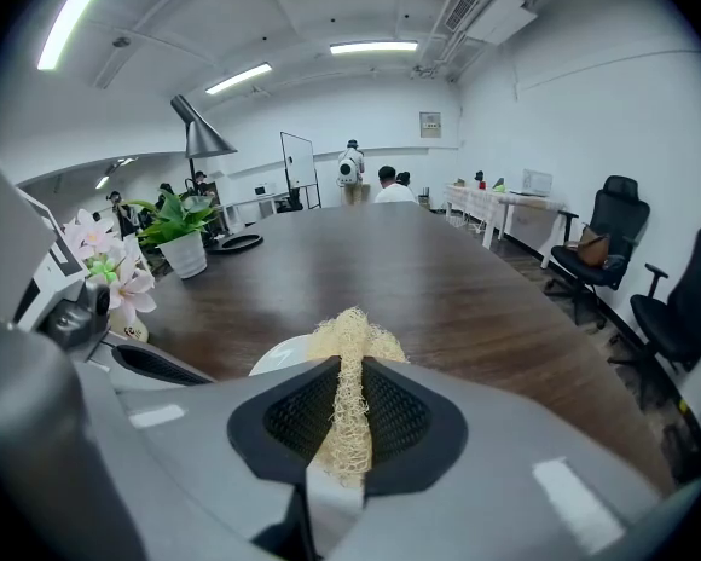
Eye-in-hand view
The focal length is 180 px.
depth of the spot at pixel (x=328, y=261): 33.3 cm.
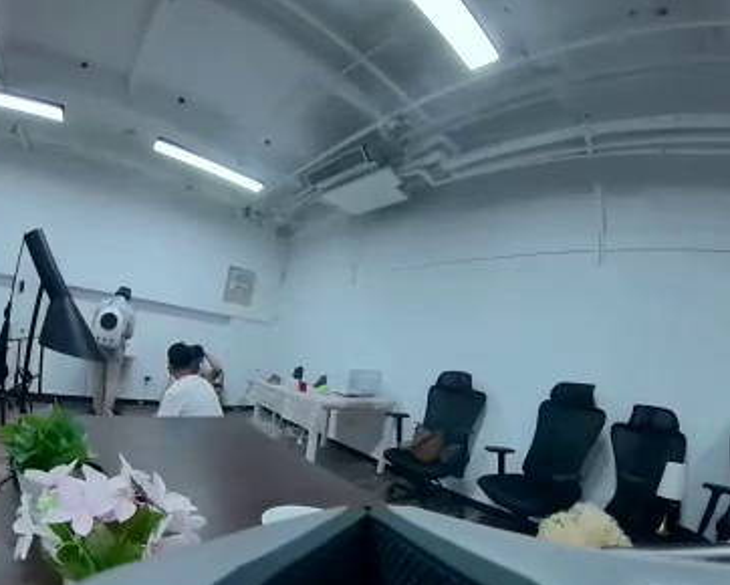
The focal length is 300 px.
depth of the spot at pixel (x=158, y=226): 357.4 cm.
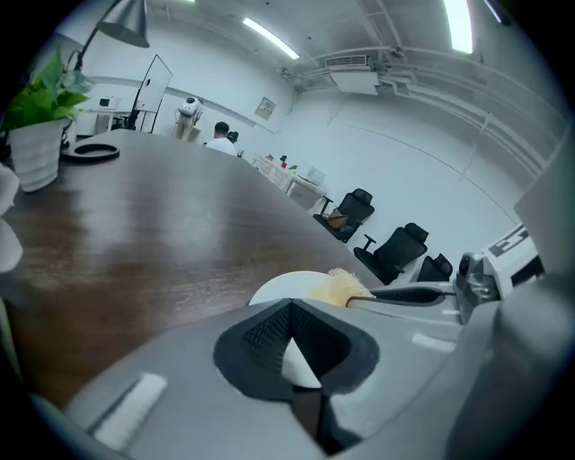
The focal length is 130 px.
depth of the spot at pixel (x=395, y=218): 155.7 cm.
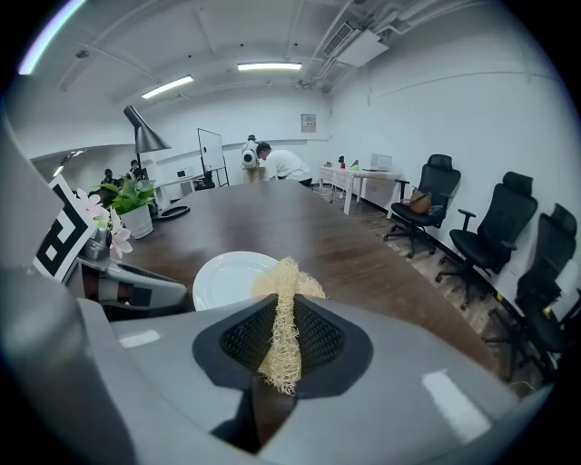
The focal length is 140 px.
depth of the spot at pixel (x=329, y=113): 310.5 cm.
